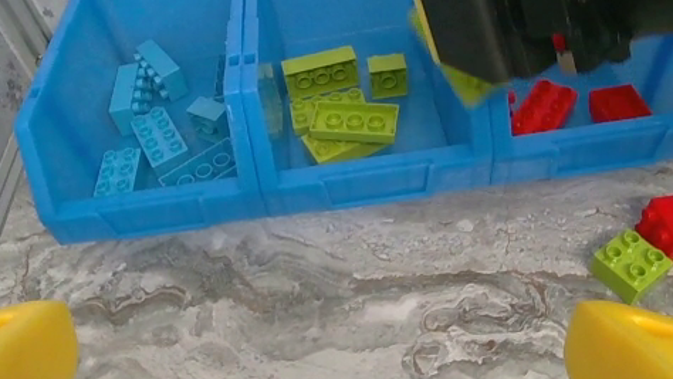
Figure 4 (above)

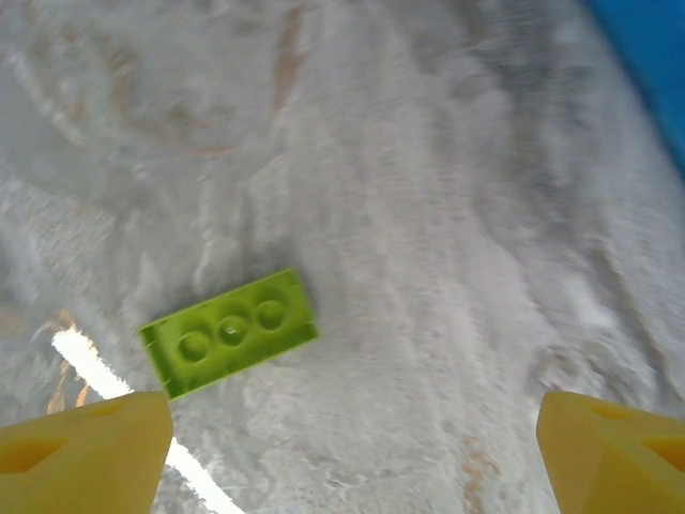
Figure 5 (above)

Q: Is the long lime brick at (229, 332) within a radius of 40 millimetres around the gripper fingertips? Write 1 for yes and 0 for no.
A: 0
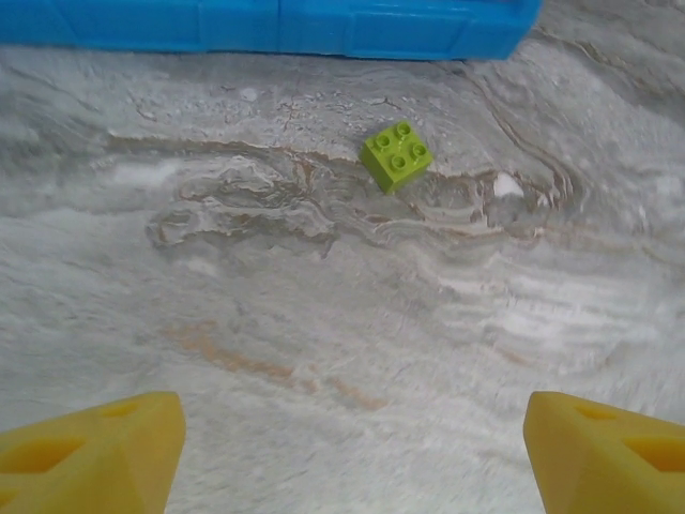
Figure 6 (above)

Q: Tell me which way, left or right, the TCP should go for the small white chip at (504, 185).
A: Right
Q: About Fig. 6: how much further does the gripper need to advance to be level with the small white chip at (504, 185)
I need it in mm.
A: 208 millimetres
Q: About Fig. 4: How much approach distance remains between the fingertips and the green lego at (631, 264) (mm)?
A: 195 millimetres
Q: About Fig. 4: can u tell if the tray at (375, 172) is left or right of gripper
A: Right
